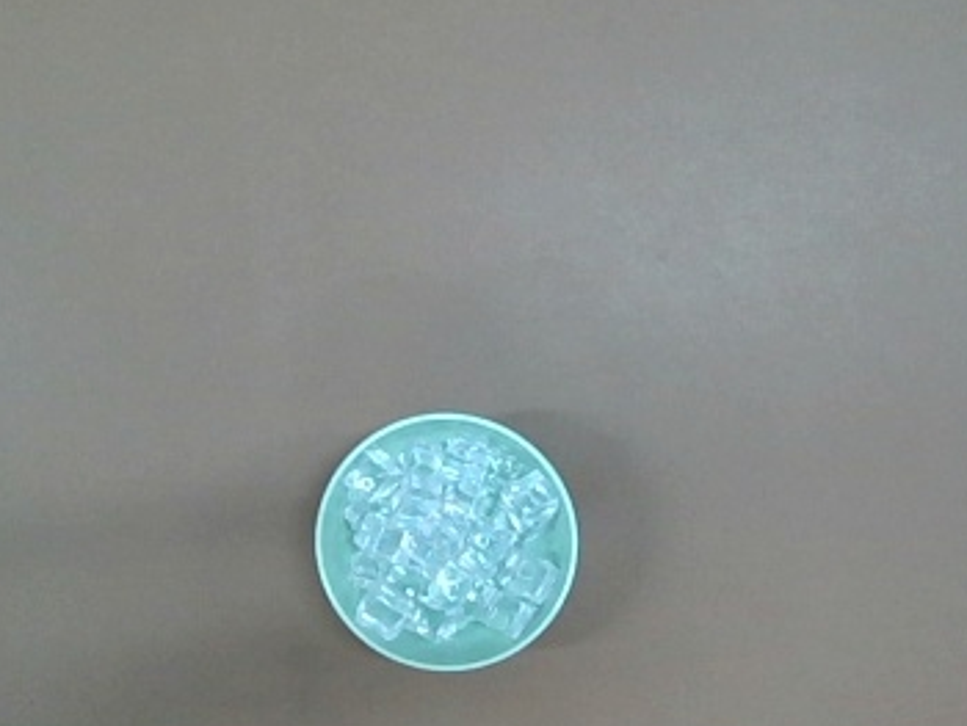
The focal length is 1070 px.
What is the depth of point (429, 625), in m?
0.57
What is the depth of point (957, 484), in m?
0.60
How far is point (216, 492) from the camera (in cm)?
59.6
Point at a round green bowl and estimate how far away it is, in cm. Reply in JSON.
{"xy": [482, 647], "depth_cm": 56.2}
